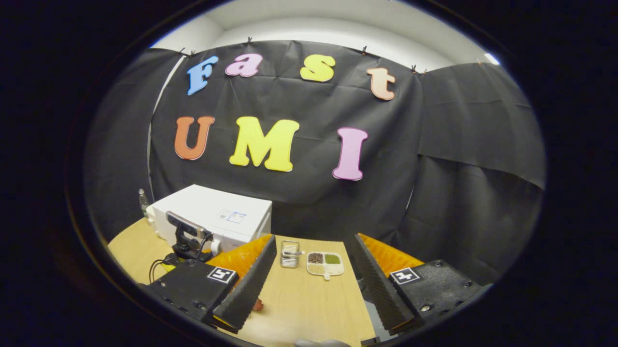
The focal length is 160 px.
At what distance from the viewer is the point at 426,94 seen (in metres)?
0.65

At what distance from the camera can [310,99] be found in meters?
0.75

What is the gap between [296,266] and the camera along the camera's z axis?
504 mm

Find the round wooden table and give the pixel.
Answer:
[309,299]

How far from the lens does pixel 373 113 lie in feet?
2.44

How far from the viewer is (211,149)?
726mm

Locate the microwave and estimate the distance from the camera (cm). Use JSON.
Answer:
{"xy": [212, 217], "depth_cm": 39.9}

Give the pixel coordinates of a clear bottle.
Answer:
(143,199)

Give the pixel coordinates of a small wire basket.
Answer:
[289,254]

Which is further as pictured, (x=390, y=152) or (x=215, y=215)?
(x=390, y=152)

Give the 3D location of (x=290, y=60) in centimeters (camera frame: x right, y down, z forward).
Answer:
(-13.2, -82.9, 69.9)

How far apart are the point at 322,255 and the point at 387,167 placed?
2.017 feet

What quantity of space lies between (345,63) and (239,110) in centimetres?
73.3

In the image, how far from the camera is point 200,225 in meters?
0.34

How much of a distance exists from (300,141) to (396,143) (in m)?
0.54

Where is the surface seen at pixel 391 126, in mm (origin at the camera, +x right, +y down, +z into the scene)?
(452, -319, 743)

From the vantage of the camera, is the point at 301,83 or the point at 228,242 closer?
the point at 228,242

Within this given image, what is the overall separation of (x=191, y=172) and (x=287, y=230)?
0.70 metres

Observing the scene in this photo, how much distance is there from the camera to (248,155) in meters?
0.79

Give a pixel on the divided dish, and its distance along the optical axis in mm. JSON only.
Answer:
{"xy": [325, 262], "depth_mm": 536}

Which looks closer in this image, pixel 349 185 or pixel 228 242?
pixel 228 242

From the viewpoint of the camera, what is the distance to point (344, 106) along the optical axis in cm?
75.3
